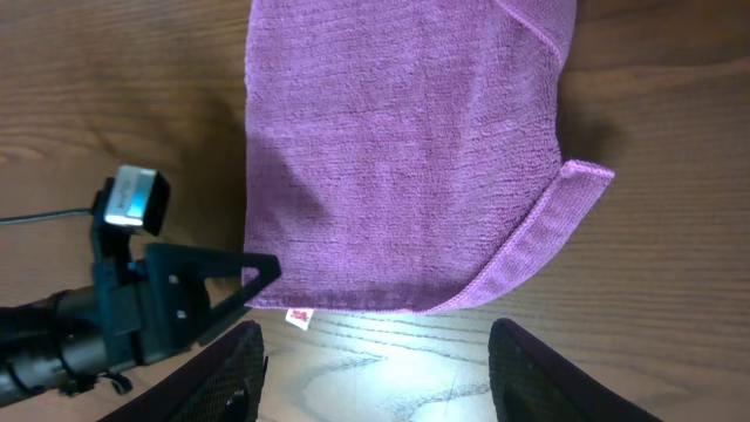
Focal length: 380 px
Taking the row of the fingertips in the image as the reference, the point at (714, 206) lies above it.
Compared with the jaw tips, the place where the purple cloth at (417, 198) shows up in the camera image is higher.
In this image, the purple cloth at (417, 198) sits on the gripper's right.
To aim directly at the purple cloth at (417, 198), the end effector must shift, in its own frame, down.
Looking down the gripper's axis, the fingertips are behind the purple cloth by 18 cm.
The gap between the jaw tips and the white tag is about 23 cm.
